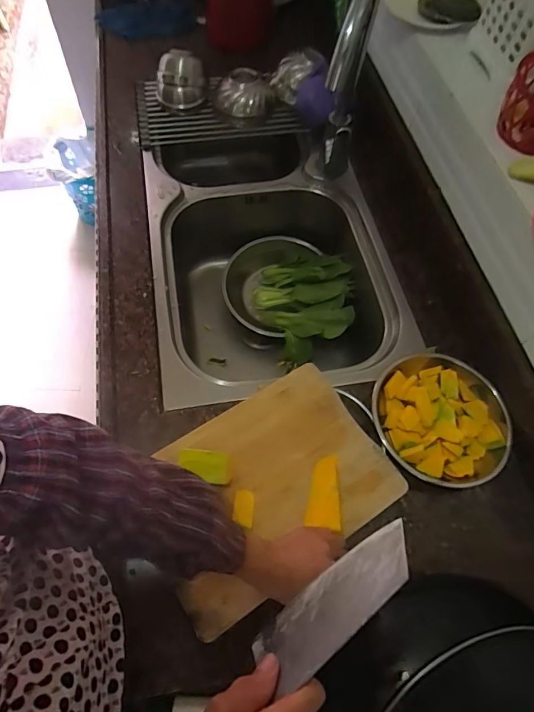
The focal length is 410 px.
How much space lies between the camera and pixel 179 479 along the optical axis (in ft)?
1.389

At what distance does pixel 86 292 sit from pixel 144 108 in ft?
2.747

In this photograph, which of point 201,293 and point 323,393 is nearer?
point 323,393

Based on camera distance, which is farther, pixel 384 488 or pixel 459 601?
pixel 384 488

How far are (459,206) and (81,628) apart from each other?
2.391 feet

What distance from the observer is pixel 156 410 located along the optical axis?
0.593 metres

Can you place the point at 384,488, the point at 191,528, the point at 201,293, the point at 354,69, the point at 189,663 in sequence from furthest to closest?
the point at 201,293
the point at 354,69
the point at 384,488
the point at 189,663
the point at 191,528

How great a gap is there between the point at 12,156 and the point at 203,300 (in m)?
1.528

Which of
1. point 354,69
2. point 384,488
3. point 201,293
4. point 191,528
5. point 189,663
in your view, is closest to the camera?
point 191,528

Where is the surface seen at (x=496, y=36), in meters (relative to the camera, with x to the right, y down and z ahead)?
(0.331, -0.470, 0.624)

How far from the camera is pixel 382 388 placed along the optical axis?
0.626 meters

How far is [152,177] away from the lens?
785 mm

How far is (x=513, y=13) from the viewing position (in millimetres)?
591

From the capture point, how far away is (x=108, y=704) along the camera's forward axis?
0.376m

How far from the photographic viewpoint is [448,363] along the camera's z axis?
0.629 meters

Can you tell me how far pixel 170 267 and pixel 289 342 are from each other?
0.901 feet

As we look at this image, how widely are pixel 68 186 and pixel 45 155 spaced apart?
0.560 metres

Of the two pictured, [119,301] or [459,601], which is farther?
[119,301]

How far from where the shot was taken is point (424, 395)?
1.980 feet

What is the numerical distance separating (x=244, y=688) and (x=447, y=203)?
0.691m

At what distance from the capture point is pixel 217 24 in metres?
0.970

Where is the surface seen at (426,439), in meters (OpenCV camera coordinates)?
(0.211, 0.112, 0.584)

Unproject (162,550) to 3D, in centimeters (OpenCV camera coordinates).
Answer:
(-10.1, 18.3, 38.9)
